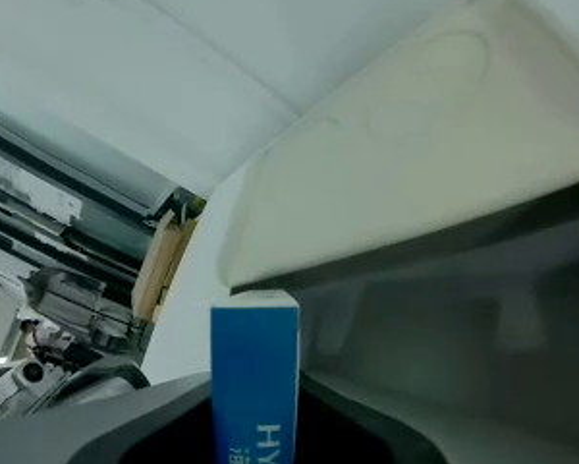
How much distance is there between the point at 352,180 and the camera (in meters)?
0.16

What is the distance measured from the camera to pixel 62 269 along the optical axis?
2556 mm

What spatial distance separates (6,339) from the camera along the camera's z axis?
3584mm

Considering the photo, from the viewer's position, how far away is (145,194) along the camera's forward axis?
1.46 meters

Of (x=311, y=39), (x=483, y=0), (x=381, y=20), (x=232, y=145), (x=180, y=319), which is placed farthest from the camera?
(x=232, y=145)

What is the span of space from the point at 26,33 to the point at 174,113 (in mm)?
379

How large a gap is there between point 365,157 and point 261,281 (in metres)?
0.10

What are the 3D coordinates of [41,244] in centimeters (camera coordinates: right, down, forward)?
(-241.6, 12.7, 227.3)

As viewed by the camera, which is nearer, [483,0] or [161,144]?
[483,0]

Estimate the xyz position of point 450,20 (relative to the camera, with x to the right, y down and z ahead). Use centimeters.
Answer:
(10.0, -12.7, 14.4)

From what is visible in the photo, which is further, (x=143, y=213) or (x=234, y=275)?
(x=143, y=213)

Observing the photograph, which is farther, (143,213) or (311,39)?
(143,213)

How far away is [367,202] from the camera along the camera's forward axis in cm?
14.5

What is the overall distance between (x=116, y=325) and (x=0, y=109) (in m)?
2.55

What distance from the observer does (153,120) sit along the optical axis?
58.0cm

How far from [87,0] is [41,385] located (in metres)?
0.58

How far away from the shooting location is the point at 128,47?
0.44 metres

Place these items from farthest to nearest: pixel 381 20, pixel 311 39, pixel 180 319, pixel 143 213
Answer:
pixel 143 213
pixel 180 319
pixel 311 39
pixel 381 20

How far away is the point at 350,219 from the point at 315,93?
0.42m

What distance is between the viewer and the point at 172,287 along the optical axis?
1.998 feet

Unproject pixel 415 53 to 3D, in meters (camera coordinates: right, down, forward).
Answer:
(0.081, -0.111, 0.160)

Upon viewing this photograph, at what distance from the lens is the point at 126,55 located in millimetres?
452

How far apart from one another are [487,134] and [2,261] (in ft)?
14.86
